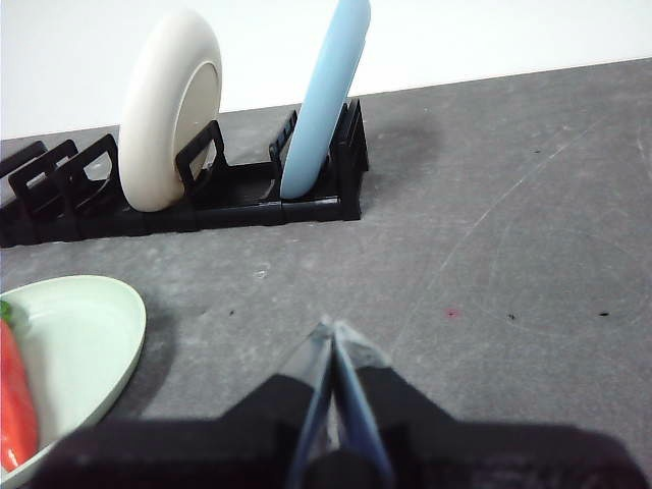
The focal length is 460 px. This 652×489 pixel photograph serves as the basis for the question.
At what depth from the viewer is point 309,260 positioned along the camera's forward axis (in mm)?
386

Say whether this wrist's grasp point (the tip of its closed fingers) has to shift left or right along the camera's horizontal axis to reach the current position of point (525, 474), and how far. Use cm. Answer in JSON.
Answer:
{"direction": "right", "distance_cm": 2.2}

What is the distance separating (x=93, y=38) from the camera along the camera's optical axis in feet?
2.582

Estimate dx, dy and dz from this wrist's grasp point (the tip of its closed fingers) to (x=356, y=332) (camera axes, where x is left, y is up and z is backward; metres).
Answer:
(-0.015, -0.034, -0.171)

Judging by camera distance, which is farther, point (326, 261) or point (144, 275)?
point (144, 275)

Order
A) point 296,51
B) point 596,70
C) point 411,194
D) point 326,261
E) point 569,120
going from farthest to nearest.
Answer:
1. point 296,51
2. point 596,70
3. point 569,120
4. point 411,194
5. point 326,261

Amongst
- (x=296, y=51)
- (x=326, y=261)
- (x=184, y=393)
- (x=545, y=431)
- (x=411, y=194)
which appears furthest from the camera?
(x=296, y=51)

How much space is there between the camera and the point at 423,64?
0.731 meters

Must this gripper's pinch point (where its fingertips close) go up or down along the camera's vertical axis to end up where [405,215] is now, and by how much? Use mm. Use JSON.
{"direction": "up", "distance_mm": 51}

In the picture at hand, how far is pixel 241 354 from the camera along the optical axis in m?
0.305

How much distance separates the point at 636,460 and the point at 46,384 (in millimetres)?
347

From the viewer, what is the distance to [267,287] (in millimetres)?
363

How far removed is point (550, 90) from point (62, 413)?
65.4cm

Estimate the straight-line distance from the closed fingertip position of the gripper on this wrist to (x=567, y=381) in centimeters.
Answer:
17.5

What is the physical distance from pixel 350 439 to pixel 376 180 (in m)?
0.414

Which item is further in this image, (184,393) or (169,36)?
(169,36)

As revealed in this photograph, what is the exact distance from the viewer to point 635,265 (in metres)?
0.312

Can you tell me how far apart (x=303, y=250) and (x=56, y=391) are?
0.675 feet

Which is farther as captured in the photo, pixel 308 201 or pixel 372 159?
pixel 372 159

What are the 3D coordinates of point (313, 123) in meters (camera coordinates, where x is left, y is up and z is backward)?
(0.017, 0.095, -0.367)

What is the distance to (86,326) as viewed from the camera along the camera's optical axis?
1.158 ft

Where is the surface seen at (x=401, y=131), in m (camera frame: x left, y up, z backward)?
(-0.088, 0.145, -0.598)

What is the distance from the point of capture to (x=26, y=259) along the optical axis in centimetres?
47.5

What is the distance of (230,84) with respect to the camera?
794 mm

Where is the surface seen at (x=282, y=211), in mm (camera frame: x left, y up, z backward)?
(50, 31, -444)

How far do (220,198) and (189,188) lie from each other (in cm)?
4.5

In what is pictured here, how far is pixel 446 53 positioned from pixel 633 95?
27.0 cm
